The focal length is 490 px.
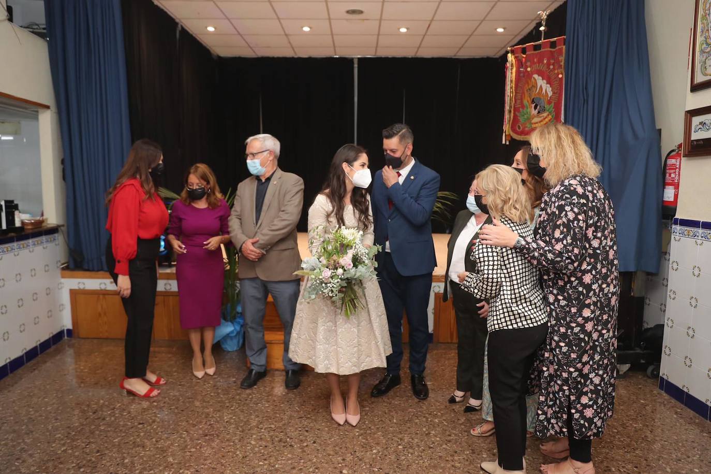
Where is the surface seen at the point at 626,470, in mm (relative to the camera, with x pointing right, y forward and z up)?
(1258, 2275, -1084)

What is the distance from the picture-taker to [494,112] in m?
8.52

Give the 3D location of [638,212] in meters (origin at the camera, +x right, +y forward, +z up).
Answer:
(1.88, 3.25, 0.16)

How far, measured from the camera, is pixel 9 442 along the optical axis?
2500mm

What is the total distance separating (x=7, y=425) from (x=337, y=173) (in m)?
2.27

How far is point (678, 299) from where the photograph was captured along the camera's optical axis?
2990mm

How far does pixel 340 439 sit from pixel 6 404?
2.03 m

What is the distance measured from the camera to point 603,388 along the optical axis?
6.77 feet

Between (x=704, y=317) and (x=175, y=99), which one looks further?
(x=175, y=99)

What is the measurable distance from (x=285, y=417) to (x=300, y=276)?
2.91 ft

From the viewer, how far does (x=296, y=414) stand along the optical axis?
283 centimetres

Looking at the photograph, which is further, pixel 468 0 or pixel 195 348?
pixel 468 0

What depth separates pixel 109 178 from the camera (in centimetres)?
397

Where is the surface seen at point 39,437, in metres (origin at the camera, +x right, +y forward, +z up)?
(-1.65, 2.55, -1.04)

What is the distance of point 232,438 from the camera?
2.55 m

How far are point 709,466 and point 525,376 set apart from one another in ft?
3.44

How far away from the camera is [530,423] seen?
2.39 meters

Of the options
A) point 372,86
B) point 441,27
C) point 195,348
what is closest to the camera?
point 195,348

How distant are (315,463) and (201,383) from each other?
126 cm

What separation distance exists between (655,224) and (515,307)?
1.92m

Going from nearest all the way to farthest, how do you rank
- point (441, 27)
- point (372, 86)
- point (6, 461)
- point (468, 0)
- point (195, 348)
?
point (6, 461)
point (195, 348)
point (468, 0)
point (441, 27)
point (372, 86)

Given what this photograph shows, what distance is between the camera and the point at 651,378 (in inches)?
130

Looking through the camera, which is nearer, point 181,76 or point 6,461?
point 6,461
